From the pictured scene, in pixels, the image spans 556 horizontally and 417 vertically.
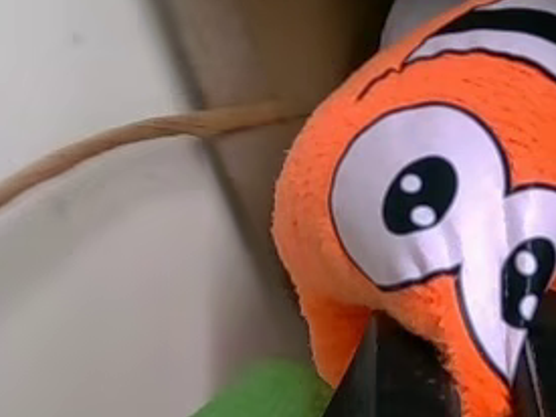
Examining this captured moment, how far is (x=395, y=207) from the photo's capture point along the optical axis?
0.079 meters

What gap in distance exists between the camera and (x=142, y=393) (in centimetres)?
15.7

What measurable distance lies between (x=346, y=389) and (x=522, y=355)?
0.017 metres

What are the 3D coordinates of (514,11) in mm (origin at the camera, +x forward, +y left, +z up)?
(97, -30, 25)

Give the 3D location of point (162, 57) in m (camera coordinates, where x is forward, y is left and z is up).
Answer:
(0.175, 0.024, 0.032)

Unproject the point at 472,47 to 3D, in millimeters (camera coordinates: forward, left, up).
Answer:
(89, -22, 18)

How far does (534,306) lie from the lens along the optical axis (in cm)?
7.7

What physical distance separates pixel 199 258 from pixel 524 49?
97 mm

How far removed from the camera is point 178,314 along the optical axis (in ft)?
0.541

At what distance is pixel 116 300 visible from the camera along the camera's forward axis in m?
0.159

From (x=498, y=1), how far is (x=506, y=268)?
43 mm

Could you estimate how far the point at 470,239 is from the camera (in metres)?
0.075

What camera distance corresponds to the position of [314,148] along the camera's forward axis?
0.090 m

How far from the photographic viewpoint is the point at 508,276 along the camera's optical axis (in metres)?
0.075

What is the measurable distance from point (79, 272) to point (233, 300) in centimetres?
3.2

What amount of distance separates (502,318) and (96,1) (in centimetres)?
12.5

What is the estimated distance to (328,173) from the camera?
0.086 metres

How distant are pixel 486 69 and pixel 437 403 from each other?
0.037m
